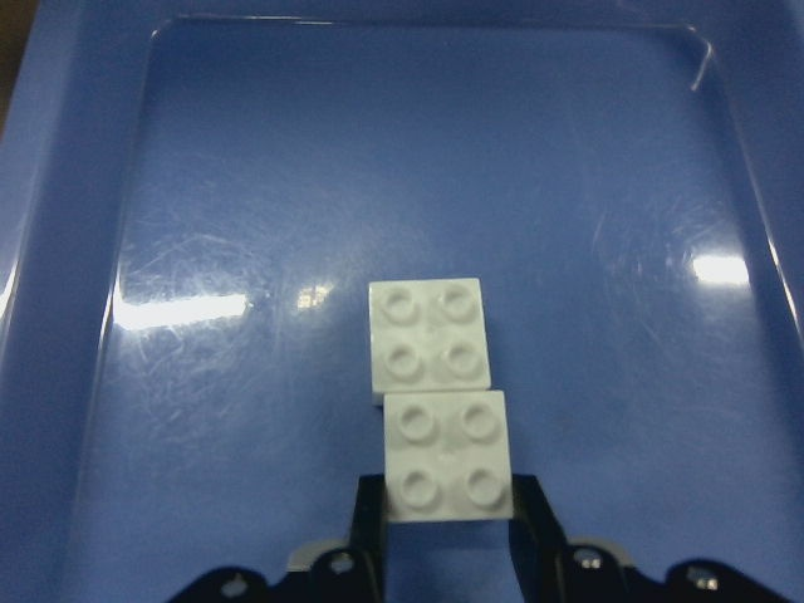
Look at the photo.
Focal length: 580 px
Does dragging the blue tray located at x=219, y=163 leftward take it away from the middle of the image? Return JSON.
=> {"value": "yes"}
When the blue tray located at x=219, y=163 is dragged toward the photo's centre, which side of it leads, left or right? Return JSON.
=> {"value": "right"}
